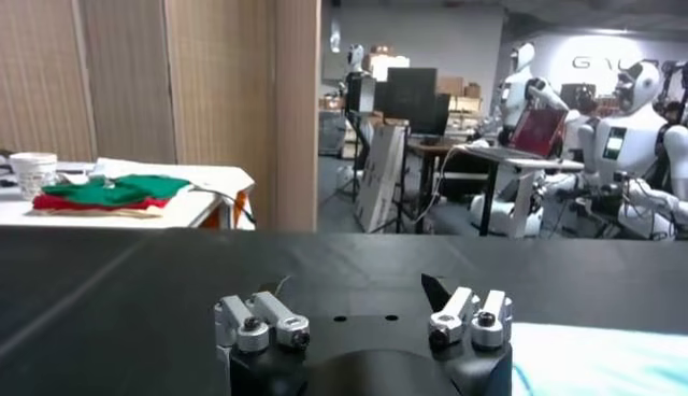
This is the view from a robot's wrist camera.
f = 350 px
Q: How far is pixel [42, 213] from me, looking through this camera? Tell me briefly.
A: Around 2.2ft.
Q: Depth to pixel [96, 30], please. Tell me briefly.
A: I'd say 5.4ft.
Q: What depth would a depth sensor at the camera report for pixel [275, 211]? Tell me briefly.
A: I'd say 6.7ft.
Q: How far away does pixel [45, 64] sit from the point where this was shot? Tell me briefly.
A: The depth is 5.4ft.
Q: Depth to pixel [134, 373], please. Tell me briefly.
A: I'd estimate 1.0ft.
